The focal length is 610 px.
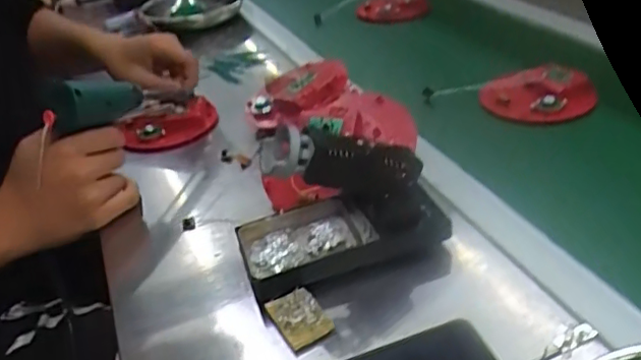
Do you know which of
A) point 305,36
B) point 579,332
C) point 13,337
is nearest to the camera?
point 579,332

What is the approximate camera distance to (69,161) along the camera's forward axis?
558mm

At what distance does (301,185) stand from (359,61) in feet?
1.83

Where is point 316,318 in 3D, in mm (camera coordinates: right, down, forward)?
(-3, 102, 443)

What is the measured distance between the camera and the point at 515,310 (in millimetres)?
441

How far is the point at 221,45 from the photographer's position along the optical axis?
112.7 cm

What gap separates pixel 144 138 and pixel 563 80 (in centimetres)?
49.9

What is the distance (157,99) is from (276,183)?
0.21 meters

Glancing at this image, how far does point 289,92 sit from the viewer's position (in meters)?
0.67

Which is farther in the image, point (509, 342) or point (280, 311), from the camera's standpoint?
point (280, 311)

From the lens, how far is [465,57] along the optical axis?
1.11m

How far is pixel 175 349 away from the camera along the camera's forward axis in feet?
2.33

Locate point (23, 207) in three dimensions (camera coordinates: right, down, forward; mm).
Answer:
(-275, 26, 562)

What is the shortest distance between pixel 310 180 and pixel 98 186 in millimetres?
244

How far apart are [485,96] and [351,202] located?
0.934 ft

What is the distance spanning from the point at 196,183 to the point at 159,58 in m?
0.17

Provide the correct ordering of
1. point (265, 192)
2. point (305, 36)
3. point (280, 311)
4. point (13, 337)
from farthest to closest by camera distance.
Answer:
point (305, 36) > point (13, 337) > point (265, 192) > point (280, 311)

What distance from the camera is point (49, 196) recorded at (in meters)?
0.56

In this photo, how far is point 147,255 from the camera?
0.62m

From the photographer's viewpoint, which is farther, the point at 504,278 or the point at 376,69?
the point at 376,69

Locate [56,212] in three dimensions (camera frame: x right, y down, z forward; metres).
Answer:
(-0.251, 0.030, 0.576)

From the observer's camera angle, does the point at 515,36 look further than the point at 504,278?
Yes

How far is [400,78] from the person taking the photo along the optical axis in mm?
1113
